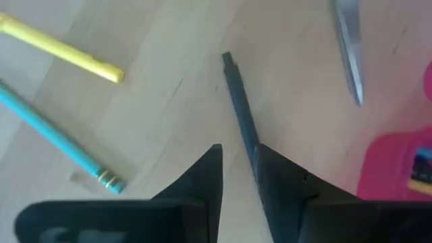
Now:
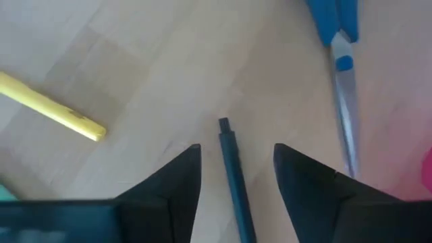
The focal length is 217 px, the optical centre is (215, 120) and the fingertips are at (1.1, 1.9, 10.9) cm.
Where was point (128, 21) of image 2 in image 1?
out of view
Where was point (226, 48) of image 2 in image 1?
out of view
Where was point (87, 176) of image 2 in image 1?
[112, 114]
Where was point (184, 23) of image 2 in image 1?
out of view
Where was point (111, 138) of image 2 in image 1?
[128, 79]
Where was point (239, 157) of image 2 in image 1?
[244, 89]
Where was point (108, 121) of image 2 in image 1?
[124, 64]
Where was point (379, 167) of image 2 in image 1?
[385, 93]
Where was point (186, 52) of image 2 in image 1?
out of view
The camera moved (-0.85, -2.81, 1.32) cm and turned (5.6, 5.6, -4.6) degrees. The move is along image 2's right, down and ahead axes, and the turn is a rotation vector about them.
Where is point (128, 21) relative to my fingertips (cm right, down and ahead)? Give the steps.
Same point in image 1: out of view, so can't triangulate
Estimated depth: about 12.8 cm
Right of the camera = (x - centre x) * depth / focal length = (128 - 215) * 12.8 / 217 = -5.1 cm
Down from the camera = (y - centre y) * depth / focal length = (21 - 120) * 12.8 / 217 = -5.8 cm
From the fingertips = (right, down, depth) - fingertips = (-5.1, -5.8, 12.8) - (1.1, 1.9, 10.9) = (-6.2, -7.7, 1.9) cm
Between the fingers? no
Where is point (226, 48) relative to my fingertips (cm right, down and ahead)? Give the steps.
Same point in image 1: out of view, so can't triangulate
Estimated depth: about 13.7 cm
Right of the camera = (x - centre x) * depth / focal length = (226 - 215) * 13.7 / 217 = 0.7 cm
Down from the camera = (y - centre y) * depth / focal length = (48 - 120) * 13.7 / 217 = -4.5 cm
From the fingertips = (right, down, depth) - fingertips = (0.7, -4.5, 13.7) - (1.1, 1.9, 10.9) = (-0.4, -6.4, 2.8) cm
Between the fingers? no
